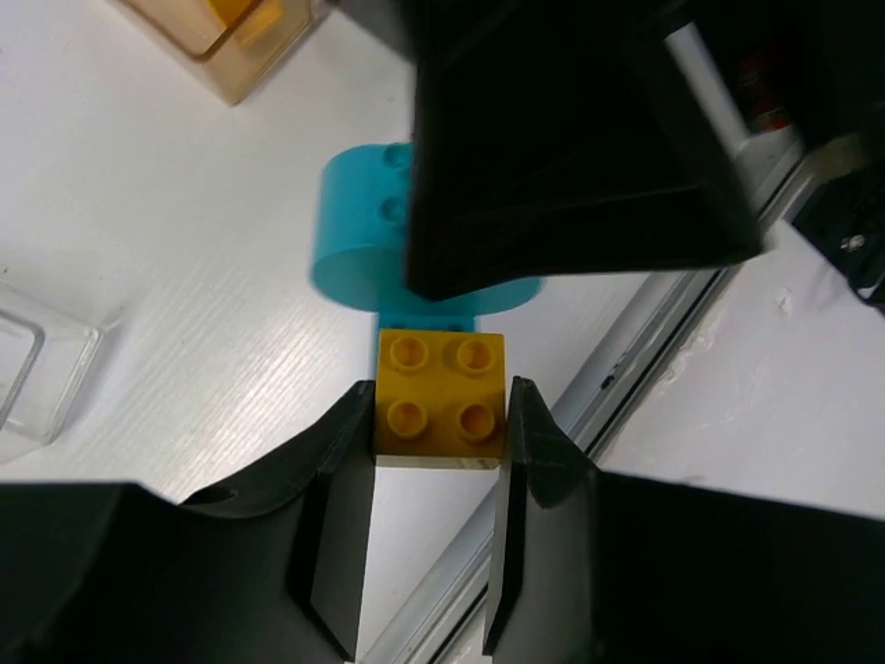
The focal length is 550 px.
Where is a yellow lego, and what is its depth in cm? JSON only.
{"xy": [440, 379], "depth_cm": 13.3}
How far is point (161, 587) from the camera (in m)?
0.045
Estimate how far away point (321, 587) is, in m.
0.083
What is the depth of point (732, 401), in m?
0.353
